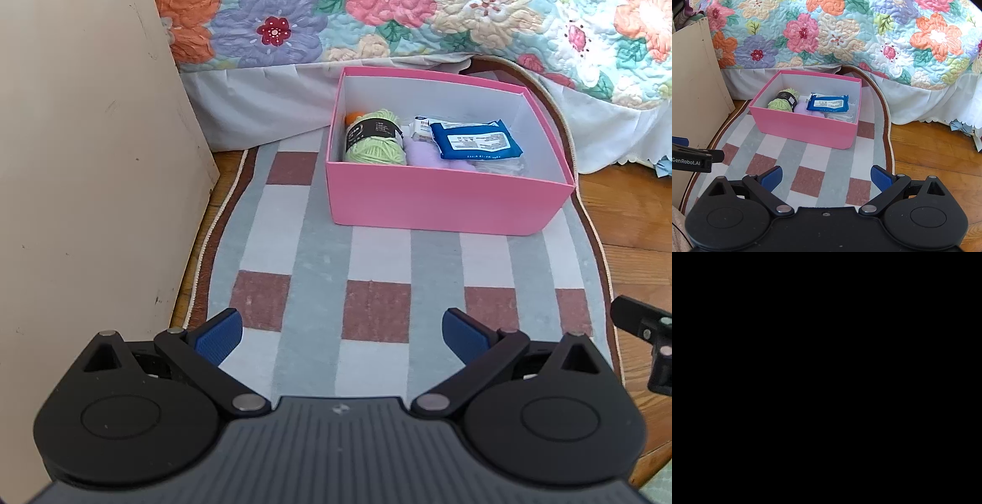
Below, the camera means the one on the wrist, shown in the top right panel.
In camera coordinates, the blue wipes pack at [829, 103] has a depth of 433 millimetres.
Along the camera's viewing axis, the green yarn ball at [780, 103] is 396 millimetres out.
Measured point to point, the pink box at [808, 132] and the green yarn ball at [780, 103] are 124 millimetres apart.
The camera sees the pink box at [808, 132] at a depth of 363 millimetres.
